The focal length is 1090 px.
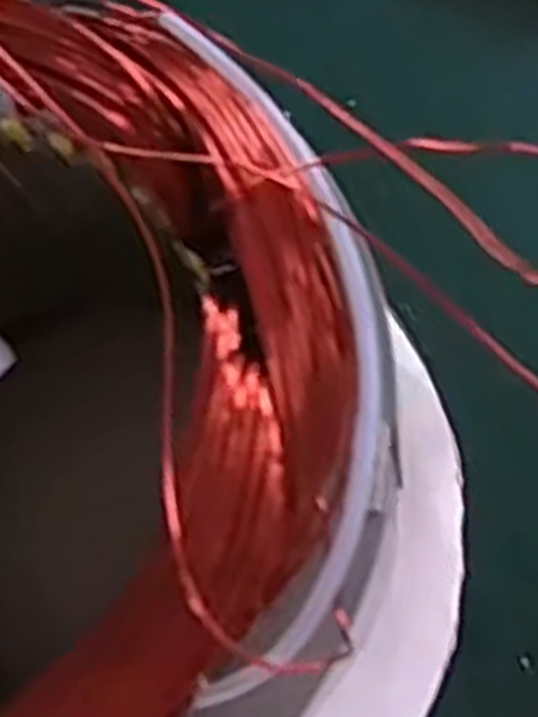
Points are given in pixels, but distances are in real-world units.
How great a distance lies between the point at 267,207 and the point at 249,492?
0.04 m

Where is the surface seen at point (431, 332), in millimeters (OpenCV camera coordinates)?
(48, -8, 319)

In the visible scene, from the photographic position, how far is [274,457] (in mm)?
153

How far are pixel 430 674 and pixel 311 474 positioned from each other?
160mm

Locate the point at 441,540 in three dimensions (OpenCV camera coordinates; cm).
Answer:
(4.7, 4.9, 30.1)

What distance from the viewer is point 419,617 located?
295 millimetres

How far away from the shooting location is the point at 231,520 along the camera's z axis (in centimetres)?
14.8

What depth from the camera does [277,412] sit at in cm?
15.6

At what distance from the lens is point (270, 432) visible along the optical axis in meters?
0.15

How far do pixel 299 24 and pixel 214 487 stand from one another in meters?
0.25

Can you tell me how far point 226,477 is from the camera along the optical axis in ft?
0.49

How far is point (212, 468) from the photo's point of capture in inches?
5.88

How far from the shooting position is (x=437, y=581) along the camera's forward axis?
0.979ft

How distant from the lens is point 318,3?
1.173 ft

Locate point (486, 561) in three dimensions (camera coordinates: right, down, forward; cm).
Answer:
(6.1, 5.6, 31.1)
